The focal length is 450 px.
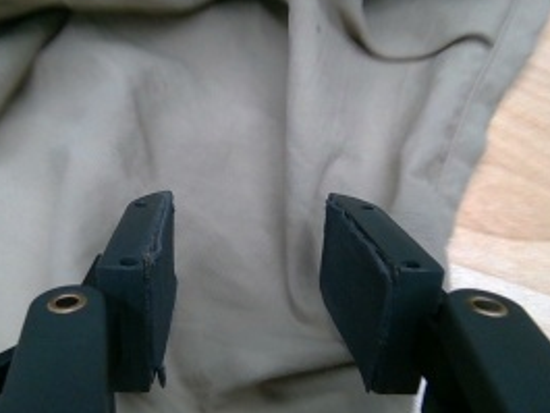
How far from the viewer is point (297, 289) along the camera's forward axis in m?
0.103

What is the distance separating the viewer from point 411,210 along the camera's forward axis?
117mm

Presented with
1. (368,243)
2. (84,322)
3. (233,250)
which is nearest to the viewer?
(84,322)

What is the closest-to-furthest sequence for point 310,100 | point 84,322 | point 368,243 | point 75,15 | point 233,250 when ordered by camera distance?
point 84,322 < point 368,243 < point 233,250 < point 310,100 < point 75,15

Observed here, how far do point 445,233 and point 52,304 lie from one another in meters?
0.097

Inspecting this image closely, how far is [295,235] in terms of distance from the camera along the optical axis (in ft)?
0.353

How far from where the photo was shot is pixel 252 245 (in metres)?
0.109

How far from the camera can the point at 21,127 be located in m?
0.129

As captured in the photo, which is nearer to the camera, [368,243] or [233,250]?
[368,243]

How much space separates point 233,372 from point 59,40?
0.407 feet

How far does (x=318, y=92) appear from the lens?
13.4 cm

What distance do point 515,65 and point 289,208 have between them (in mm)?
100

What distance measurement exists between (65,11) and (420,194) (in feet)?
0.433

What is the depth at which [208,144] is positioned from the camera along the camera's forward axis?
12.6 cm

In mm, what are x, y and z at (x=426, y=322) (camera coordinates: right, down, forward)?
(24, 19, 75)

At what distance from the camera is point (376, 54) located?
0.502ft

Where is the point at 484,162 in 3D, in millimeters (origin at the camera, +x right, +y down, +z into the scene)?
(60, -12, 139)

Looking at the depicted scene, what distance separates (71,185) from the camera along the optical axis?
111mm

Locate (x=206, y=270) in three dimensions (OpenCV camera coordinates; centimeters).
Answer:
(-1.6, 1.5, 10.6)

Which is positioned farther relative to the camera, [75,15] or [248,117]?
[75,15]

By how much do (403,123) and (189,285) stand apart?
78mm

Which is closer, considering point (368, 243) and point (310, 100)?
point (368, 243)

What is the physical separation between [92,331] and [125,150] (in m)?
0.071
